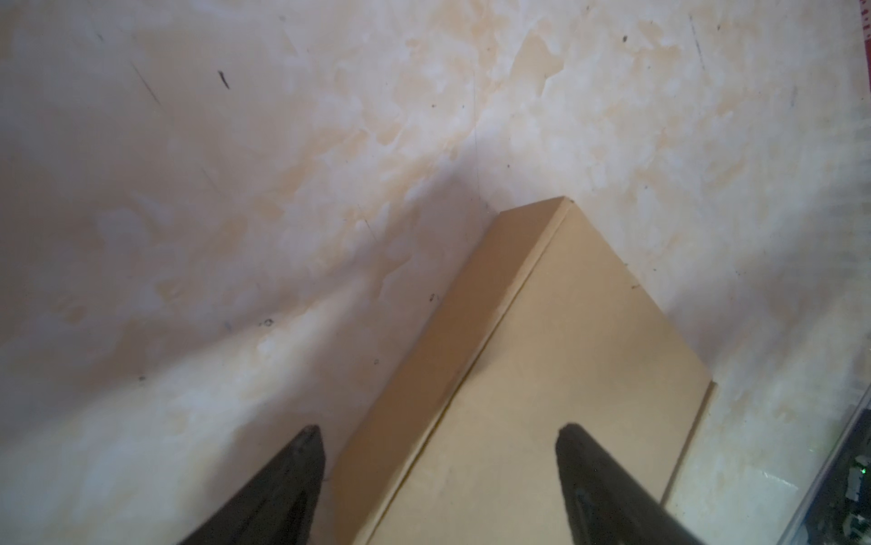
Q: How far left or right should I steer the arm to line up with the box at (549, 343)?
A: Looks like 48 mm right.
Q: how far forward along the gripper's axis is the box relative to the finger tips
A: The box is 43 mm ahead.
